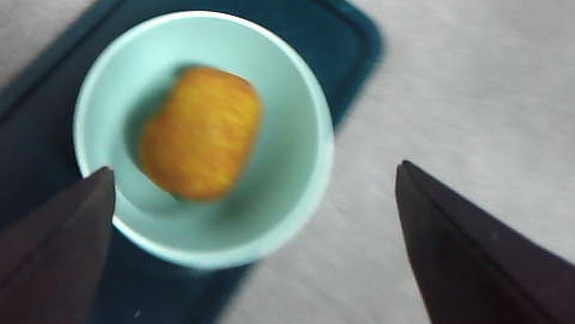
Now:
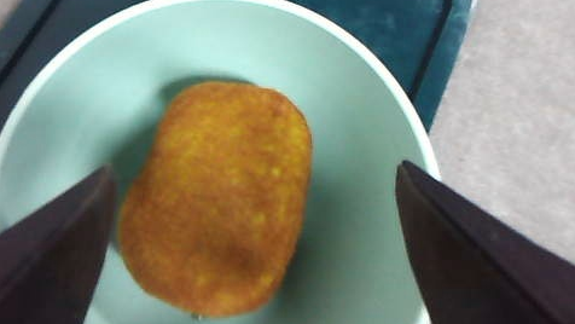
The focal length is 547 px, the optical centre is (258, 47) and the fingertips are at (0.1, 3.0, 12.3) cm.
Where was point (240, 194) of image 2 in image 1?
[216, 129]
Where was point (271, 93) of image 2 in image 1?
[240, 79]
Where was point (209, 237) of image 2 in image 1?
[195, 149]
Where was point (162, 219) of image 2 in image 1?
[170, 135]
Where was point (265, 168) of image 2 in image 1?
[232, 118]
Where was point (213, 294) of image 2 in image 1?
[192, 180]
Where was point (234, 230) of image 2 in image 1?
[210, 148]
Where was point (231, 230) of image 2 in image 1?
[208, 147]
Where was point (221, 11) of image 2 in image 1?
[221, 26]
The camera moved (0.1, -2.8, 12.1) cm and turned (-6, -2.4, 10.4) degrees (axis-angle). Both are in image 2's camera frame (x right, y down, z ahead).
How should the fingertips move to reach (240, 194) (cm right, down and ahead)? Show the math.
Match in image 1: (216, 129)
Lens distortion: small
With the camera's turn undone = (216, 129) rotated by (6, 2.4, -10.4) degrees = (249, 75)
Parallax in y = 75 − 194 = -119 px
Pixels from centre = 75 − 47 = 28 px
Depth = (focal length × move down − pixels from centre × move ahead) / parallax = (547 × (-2.8) − 28 × 12.1) / (-119) = (-1531.6 − 338.8) / (-119) = -1870.4 / (-119) = 15.7 cm
Right of the camera = (x − centre x) × depth / focal length = (240 − 258) × 15.7 / 547 = -0.5 cm
Down from the camera = (y − centre y) × depth / focal length = (194 − 47) × 15.7 / 547 = 4.2 cm
Offset = (right, down, depth) − fingertips = (-0.5, 4.2, 15.7) − (0.1, 3.0, 12.3) = (-0.6, 1.2, 3.4) cm
Between the fingers? no
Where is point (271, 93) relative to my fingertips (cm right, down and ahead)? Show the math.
Match in image 1: (240, 79)
Lens distortion: small
With the camera's turn undone = (240, 79) rotated by (6, 2.4, -10.4) degrees = (264, 23)
Parallax in y = 23 − 93 = -70 px
Pixels from centre = 23 − 47 = -24 px
Depth = (focal length × move down − pixels from centre × move ahead) / parallax = (547 × (-2.8) − (-24) × 12.1) / (-70) = (-1531.6 − (-290.4)) / (-70) = -1241.2 / (-70) = 17.7 cm
Right of the camera = (x − centre x) × depth / focal length = (271 − 258) × 17.7 / 547 = 0.4 cm
Down from the camera = (y − centre y) × depth / focal length = (93 − 47) × 17.7 / 547 = 1.5 cm
Offset = (right, down, depth) − fingertips = (0.4, 1.5, 17.7) − (0.1, 3.0, 12.3) = (0.3, -1.5, 5.4) cm
Between the fingers? no
